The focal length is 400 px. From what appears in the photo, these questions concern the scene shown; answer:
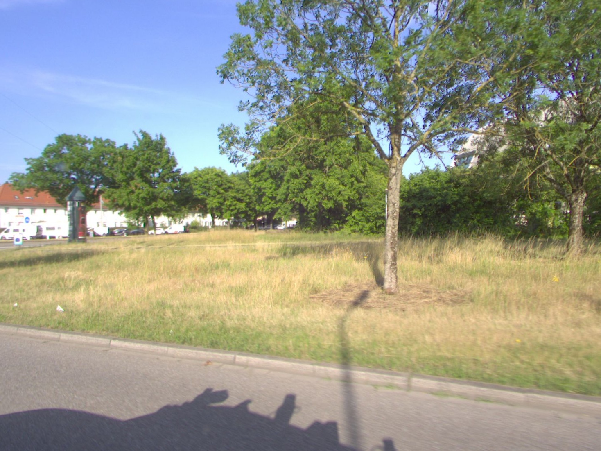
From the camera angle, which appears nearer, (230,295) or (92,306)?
(92,306)

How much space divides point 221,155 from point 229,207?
158 feet

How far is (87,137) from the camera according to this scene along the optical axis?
57521 mm

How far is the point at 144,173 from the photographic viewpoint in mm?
42728

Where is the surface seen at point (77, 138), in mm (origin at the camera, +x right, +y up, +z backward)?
(-30540, 11528, -56077)

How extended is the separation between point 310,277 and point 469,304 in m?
5.27

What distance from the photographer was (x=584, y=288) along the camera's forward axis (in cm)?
845

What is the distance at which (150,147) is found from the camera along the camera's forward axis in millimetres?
43803

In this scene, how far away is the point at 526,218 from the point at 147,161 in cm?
3604

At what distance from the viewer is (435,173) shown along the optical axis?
92.0 ft

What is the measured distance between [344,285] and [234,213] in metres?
43.9

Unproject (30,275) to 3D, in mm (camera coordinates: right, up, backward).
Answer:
(-9352, -1663, -14194)

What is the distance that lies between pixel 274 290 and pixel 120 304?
12.2 feet

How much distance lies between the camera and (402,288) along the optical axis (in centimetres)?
1020

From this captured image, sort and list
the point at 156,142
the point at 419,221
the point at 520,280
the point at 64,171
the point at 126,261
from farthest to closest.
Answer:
the point at 64,171 > the point at 156,142 > the point at 419,221 > the point at 126,261 > the point at 520,280

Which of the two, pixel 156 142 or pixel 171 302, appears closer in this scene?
pixel 171 302

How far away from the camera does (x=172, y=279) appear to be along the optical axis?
12.3 m

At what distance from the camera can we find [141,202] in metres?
42.0

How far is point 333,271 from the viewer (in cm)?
1283

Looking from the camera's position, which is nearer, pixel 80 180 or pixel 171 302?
pixel 171 302

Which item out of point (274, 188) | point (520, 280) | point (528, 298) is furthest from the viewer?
point (274, 188)

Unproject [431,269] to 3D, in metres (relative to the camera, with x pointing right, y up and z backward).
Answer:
(3.98, -1.28, -12.11)

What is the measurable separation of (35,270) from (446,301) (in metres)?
14.8
